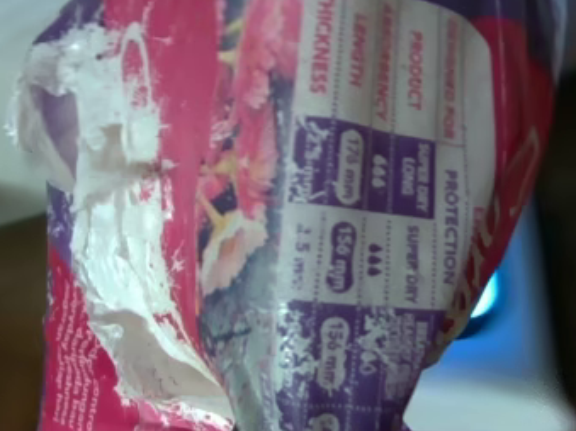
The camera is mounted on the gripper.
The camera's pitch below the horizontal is 45 degrees.
